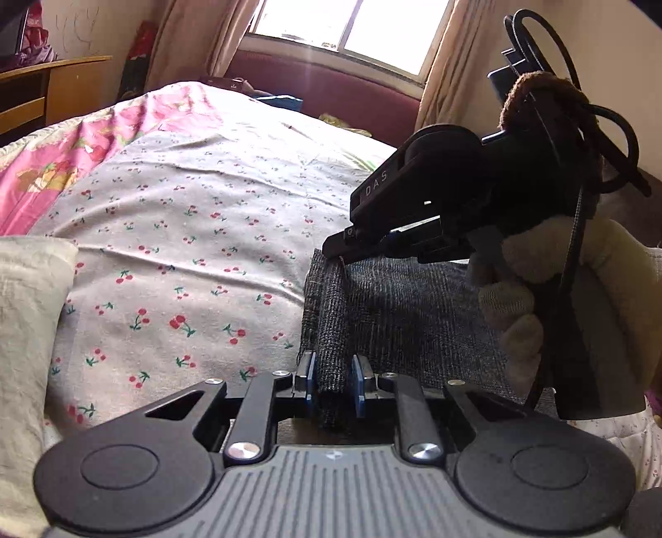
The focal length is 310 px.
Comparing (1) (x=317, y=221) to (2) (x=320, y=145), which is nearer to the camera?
(1) (x=317, y=221)

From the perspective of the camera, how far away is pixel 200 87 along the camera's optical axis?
0.914m

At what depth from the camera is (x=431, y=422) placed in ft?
0.232

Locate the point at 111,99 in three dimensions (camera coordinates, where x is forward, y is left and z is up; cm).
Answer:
(141.8, 153.4, 130.8)

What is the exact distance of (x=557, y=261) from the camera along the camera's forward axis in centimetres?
10.1

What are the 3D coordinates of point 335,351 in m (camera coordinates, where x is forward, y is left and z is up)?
(0.159, -0.001, -0.033)

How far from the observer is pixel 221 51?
56.66 inches

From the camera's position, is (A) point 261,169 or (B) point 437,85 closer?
(A) point 261,169

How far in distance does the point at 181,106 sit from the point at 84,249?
0.730 meters

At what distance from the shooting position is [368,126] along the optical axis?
190.1 cm

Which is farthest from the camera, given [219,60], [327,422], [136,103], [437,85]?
[437,85]

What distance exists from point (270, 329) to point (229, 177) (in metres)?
0.248

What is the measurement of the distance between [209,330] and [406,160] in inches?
6.06

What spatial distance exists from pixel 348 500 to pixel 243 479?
0.069 ft

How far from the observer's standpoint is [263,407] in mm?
80

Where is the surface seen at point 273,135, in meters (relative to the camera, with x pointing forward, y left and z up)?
(0.600, 0.128, 0.327)

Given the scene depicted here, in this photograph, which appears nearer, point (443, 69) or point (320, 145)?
point (320, 145)

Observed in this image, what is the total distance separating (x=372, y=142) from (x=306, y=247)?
0.844 meters

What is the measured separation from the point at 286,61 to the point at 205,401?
7.275 ft

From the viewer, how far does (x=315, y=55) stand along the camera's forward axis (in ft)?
5.559

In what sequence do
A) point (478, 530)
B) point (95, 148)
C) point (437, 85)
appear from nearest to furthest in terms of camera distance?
1. point (478, 530)
2. point (95, 148)
3. point (437, 85)

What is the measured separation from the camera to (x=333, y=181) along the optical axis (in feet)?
1.686

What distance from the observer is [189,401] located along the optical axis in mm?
84
